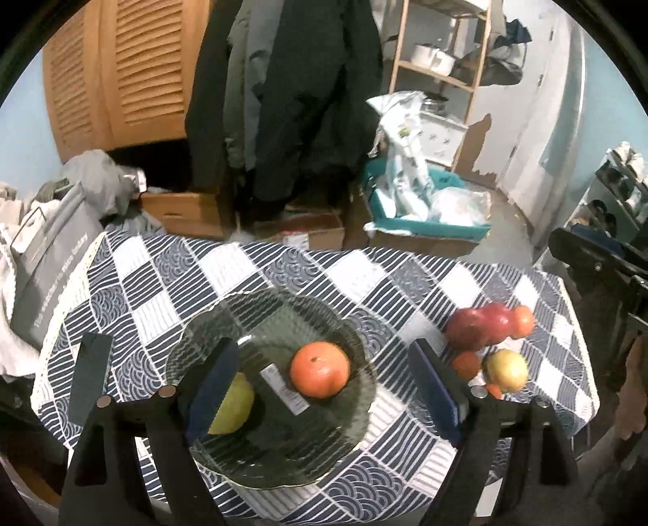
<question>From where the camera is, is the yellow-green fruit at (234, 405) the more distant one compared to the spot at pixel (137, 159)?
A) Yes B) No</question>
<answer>B</answer>
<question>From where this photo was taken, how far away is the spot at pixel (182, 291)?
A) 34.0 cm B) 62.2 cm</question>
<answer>A</answer>
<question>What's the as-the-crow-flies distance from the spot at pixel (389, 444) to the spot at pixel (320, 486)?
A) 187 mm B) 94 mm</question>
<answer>B</answer>
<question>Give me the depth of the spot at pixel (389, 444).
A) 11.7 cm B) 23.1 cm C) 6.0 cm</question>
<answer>B</answer>
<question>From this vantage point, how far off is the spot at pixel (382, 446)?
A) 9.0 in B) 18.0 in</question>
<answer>A</answer>
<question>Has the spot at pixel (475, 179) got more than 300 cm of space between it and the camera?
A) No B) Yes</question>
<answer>A</answer>
